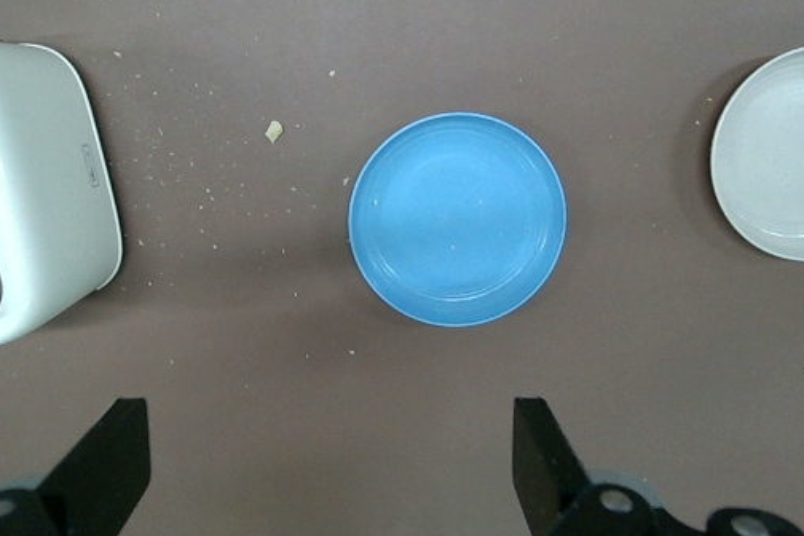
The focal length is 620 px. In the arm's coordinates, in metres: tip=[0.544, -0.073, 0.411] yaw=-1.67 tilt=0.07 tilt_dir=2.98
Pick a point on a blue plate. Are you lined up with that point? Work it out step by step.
Blue plate: at (455, 219)
Spot straight below the gripper: (363, 175)
Error right in the image ≈ 0.085 m
Error up in the image ≈ -0.044 m
Image right, in the arm's axes = (cos(yaw), sin(yaw)) = (cos(-1.67), sin(-1.67)) = (-0.099, -0.995)
Image up, in the arm's axes = (-sin(yaw), cos(yaw)) = (0.995, -0.099)
Move = error right × image right + error up × image up = 0.085 × (-0.099, -0.995) + (-0.044) × (0.995, -0.099) = (-0.052, -0.080) m
Goal = tip + move = (0.544, -0.073) + (-0.052, -0.080) = (0.492, -0.153) m
Distance to move = √((-0.052)² + (-0.080)²) = 0.095 m
Lined up (within 0.02 m)? 0.095 ≥ 0.02, so no
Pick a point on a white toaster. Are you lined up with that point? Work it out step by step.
White toaster: at (32, 187)
Spot straight below the gripper: (363, 175)
Error right in the image ≈ -0.234 m
Error up in the image ≈ 0.014 m
Image right, in the arm's axes = (cos(yaw), sin(yaw)) = (cos(-1.67), sin(-1.67)) = (-0.099, -0.995)
Image up, in the arm's axes = (-sin(yaw), cos(yaw)) = (0.995, -0.099)
Move = error right × image right + error up × image up = -0.234 × (-0.099, -0.995) + 0.014 × (0.995, -0.099) = (0.037, 0.231) m
Goal = tip + move = (0.544, -0.073) + (0.037, 0.231) = (0.581, 0.158) m
Distance to move = √(0.037² + 0.231²) = 0.234 m
Lined up (within 0.02 m)? 0.234 ≥ 0.02, so no
